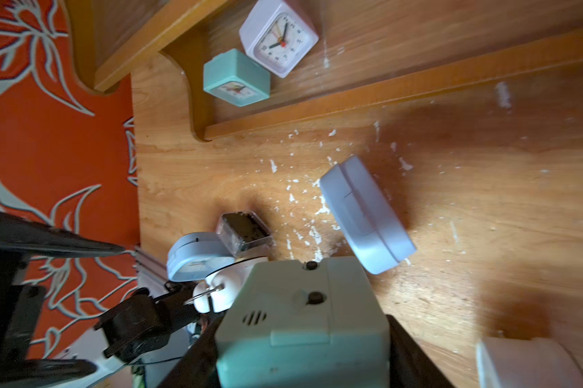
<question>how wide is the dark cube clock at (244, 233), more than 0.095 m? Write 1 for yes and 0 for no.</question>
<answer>0</answer>
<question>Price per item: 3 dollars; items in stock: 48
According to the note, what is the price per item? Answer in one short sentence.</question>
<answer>The price per item is 3 dollars.</answer>
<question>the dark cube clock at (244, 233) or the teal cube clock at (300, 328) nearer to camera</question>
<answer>The teal cube clock</answer>
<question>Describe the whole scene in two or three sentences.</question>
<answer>Several small pastel-coloured objects, including little clocks, sit on and around a worn wooden surface with a raised wooden rail. A pale green boxy item is close to the camera at the bottom, near dark gripper parts. On the left is a bright orange-red area with pale, curling line patterns.</answer>
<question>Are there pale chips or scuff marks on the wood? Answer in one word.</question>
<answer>Yes</answer>
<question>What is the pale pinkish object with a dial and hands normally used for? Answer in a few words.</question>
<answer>Telling the time</answer>
